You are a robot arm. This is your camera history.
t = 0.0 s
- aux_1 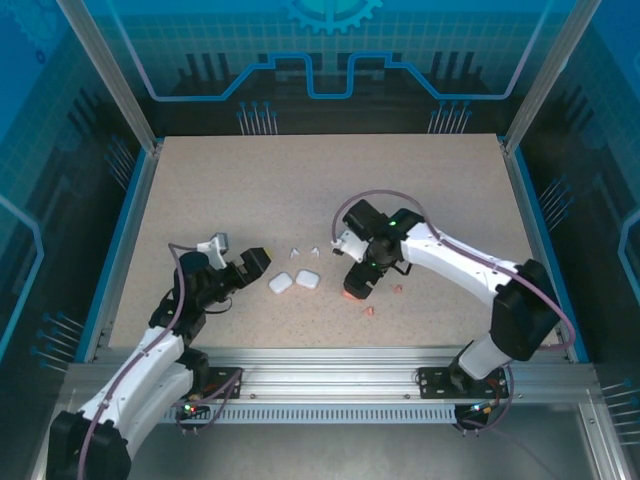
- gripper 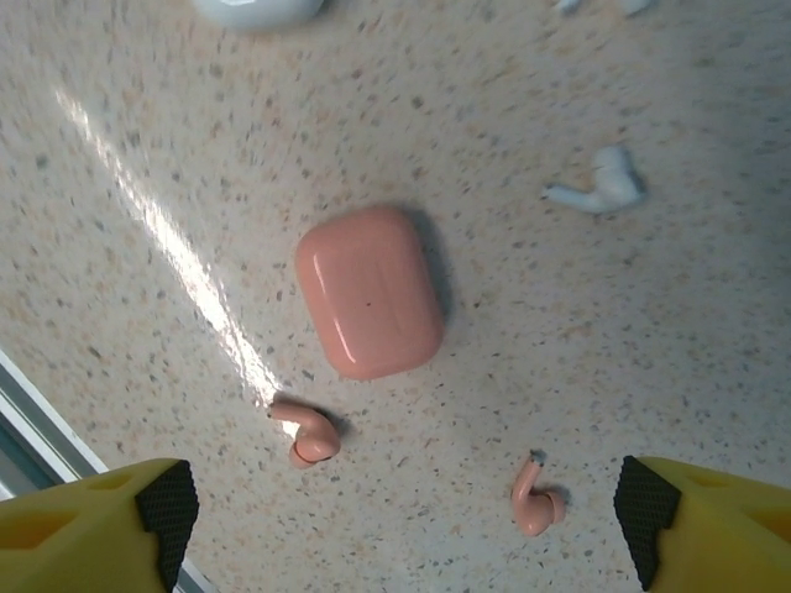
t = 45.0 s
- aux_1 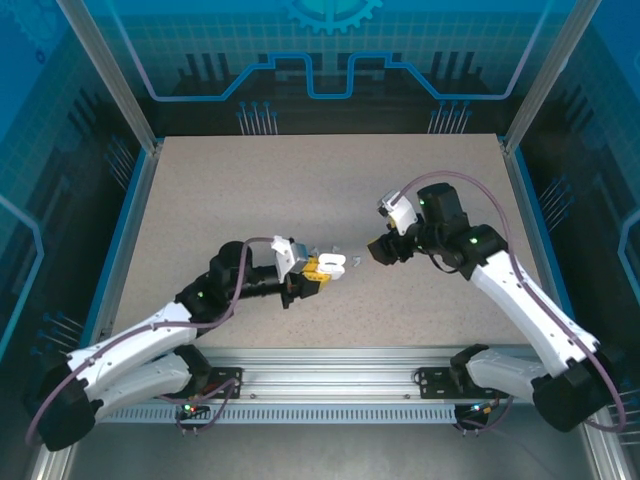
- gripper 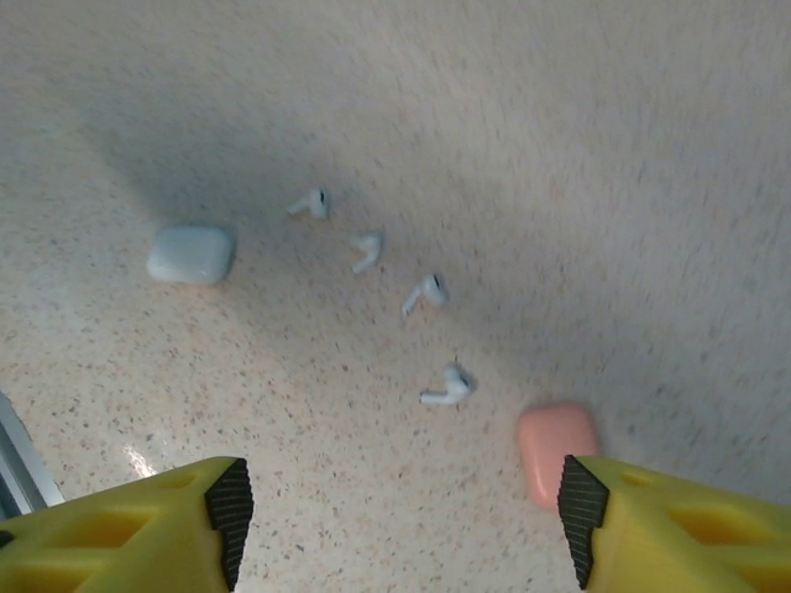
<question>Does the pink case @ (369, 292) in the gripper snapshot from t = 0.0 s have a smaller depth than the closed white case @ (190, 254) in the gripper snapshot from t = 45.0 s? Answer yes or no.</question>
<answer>Yes</answer>
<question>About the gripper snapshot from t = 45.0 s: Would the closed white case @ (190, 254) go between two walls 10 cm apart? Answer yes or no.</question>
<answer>Yes</answer>
